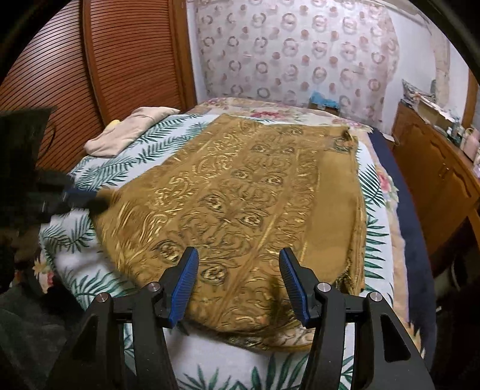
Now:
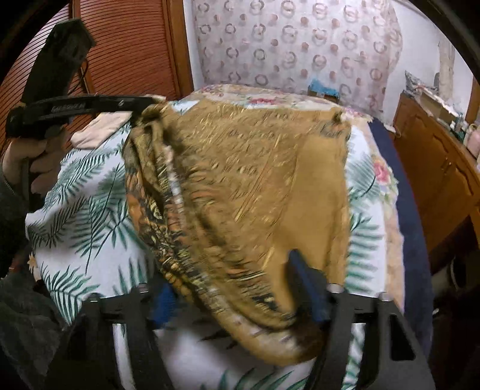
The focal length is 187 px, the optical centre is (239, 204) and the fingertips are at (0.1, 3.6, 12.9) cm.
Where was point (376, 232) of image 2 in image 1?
[384, 235]
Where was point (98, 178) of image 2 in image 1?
[122, 185]
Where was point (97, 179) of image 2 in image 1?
[121, 186]
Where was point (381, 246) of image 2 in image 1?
[387, 249]
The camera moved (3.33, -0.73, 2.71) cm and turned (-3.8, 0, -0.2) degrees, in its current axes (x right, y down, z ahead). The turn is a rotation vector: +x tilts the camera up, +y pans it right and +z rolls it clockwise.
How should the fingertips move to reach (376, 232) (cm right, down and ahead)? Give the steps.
Match in image 1: (384, 235)
Lens distortion: too large to triangulate
Depth by eye ≈ 14.5 cm
Right of the camera ≈ 13.4 cm
Down from the camera ≈ 2.7 cm
From the fingertips = (right, down, depth) − fingertips = (13.4, 2.7, 14.5) − (0.1, 3.6, 12.9) = (13.3, -0.9, 1.6) cm
Between the fingers? no
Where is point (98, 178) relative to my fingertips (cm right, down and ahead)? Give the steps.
Match in image 1: (122, 185)
Lens distortion: too large to triangulate
Depth by eye ≈ 23.0 cm
Right of the camera ≈ -22.4 cm
Down from the camera ≈ -4.1 cm
From the fingertips = (right, down, depth) − fingertips = (-22.4, -4.1, 23.0) − (0.1, 3.6, 12.9) = (-22.5, -7.7, 10.1) cm
Between the fingers? no
